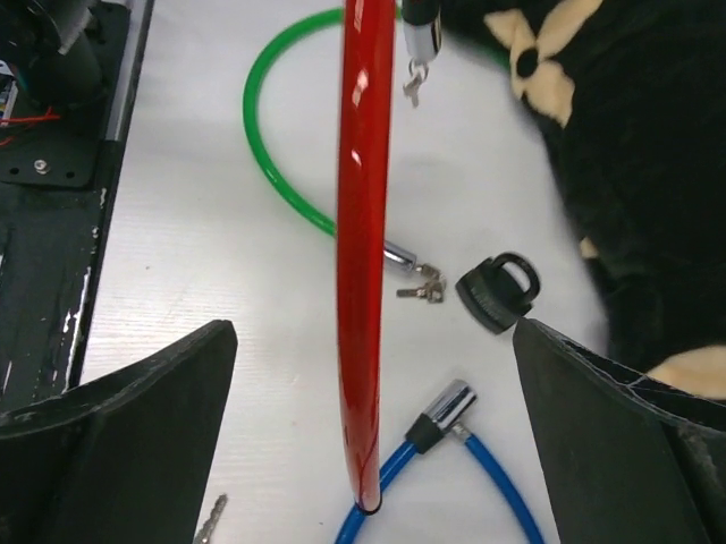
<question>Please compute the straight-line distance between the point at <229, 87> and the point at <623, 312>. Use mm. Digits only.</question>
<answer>394</answer>
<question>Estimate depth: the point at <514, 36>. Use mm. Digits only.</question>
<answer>480</answer>
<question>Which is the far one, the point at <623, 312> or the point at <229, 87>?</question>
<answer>point at <229, 87></answer>
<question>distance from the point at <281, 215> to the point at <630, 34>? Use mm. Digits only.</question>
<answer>318</answer>
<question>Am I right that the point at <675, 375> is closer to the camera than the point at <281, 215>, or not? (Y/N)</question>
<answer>Y</answer>
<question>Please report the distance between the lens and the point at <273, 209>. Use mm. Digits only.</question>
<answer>423</answer>
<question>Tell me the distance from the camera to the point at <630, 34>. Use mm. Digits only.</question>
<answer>382</answer>
